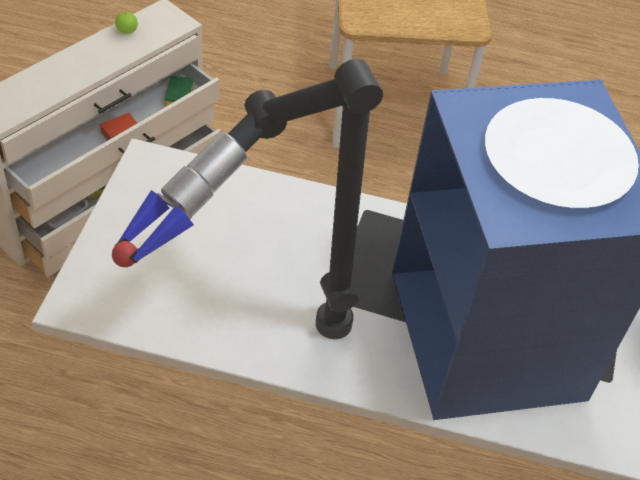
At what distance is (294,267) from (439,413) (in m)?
0.415

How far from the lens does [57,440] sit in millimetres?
2437

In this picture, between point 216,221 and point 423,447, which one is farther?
point 423,447

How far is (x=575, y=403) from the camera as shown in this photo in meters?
1.799

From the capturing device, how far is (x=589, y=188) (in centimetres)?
147.3

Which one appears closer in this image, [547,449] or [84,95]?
[547,449]

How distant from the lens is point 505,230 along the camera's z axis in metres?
1.415

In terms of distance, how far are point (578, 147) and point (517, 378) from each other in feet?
1.355

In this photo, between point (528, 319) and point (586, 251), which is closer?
point (586, 251)

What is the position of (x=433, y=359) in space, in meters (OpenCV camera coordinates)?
(0.207, 0.218, 1.828)

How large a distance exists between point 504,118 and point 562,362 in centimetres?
43.2

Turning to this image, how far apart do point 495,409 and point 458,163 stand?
0.503 metres

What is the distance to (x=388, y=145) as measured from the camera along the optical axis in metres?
3.188

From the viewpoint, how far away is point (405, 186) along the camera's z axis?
307.8 centimetres

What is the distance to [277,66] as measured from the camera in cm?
339.2

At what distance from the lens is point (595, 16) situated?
371.4cm

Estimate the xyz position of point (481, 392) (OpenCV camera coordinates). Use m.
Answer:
(0.275, 0.260, 1.706)

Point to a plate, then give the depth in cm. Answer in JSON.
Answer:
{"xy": [561, 152], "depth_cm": 152.1}
